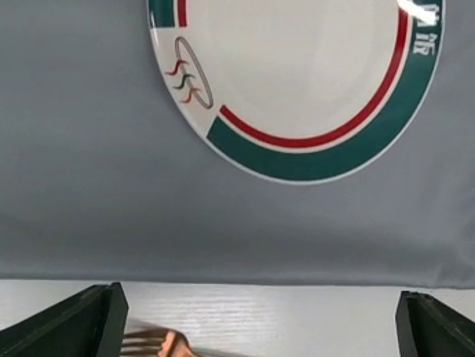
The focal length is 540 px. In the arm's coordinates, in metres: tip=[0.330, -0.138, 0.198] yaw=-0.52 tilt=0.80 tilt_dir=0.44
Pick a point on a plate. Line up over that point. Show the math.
Plate: at (296, 18)
Going straight down, the gripper lands at: (105, 197)
Error right in the image ≈ 0.117 m
Error up in the image ≈ 0.101 m
Image right, in the arm's axes = (cos(yaw), sin(yaw)) = (cos(-0.52), sin(-0.52)) = (0.868, -0.497)
Image up, in the arm's axes = (-sin(yaw), cos(yaw)) = (0.497, 0.868)
Move = error right * image right + error up * image up = 0.117 * (0.868, -0.497) + 0.101 * (0.497, 0.868) = (0.152, 0.030) m
New position = tip + move = (0.330, -0.138) + (0.152, 0.030) = (0.482, -0.108) m
Length of the move = sqrt(0.152^2 + 0.030^2) = 0.155 m
Lined up already (within 0.02 m)? 0.155 >= 0.02, so no
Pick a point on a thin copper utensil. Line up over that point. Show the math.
Thin copper utensil: at (156, 346)
Going straight down, the gripper lands at: (105, 197)
Error right in the image ≈ 0.026 m
Error up in the image ≈ -0.099 m
Image right, in the arm's axes = (cos(yaw), sin(yaw)) = (cos(-0.52), sin(-0.52)) = (0.868, -0.497)
Image up, in the arm's axes = (-sin(yaw), cos(yaw)) = (0.497, 0.868)
Move = error right * image right + error up * image up = 0.026 * (0.868, -0.497) + (-0.099) * (0.497, 0.868) = (-0.027, -0.099) m
New position = tip + move = (0.330, -0.138) + (-0.027, -0.099) = (0.303, -0.237) m
Length of the move = sqrt((-0.027)^2 + (-0.099)^2) = 0.103 m
Lined up already (within 0.02 m)? 0.103 >= 0.02, so no
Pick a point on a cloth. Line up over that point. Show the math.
Cloth: at (18, 142)
Going straight down, the gripper lands at: (105, 197)
Error right in the image ≈ -0.041 m
Error up in the image ≈ 0.032 m
Image right, in the arm's axes = (cos(yaw), sin(yaw)) = (cos(-0.52), sin(-0.52)) = (0.868, -0.497)
Image up, in the arm's axes = (-sin(yaw), cos(yaw)) = (0.497, 0.868)
Move = error right * image right + error up * image up = -0.041 * (0.868, -0.497) + 0.032 * (0.497, 0.868) = (-0.020, 0.048) m
New position = tip + move = (0.330, -0.138) + (-0.020, 0.048) = (0.310, -0.090) m
Length of the move = sqrt((-0.020)^2 + 0.048^2) = 0.052 m
Lined up already (within 0.02 m)? 0.052 >= 0.02, so no
